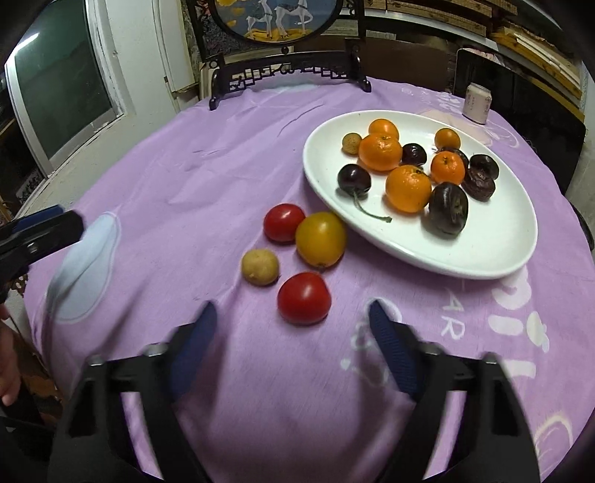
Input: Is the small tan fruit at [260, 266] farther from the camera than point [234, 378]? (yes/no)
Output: Yes.
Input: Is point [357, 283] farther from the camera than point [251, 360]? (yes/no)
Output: Yes.
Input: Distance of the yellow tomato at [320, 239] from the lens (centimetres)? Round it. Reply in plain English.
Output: Looks like 14 centimeters.
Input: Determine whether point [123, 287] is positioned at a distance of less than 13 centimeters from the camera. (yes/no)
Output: No.
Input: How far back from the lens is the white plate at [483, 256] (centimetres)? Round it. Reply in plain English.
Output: It's about 14 centimeters away.
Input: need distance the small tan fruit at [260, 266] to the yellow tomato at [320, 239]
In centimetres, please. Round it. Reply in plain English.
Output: Roughly 4 centimeters.
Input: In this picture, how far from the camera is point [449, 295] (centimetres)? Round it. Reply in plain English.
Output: It's roughly 14 centimeters from the lens.
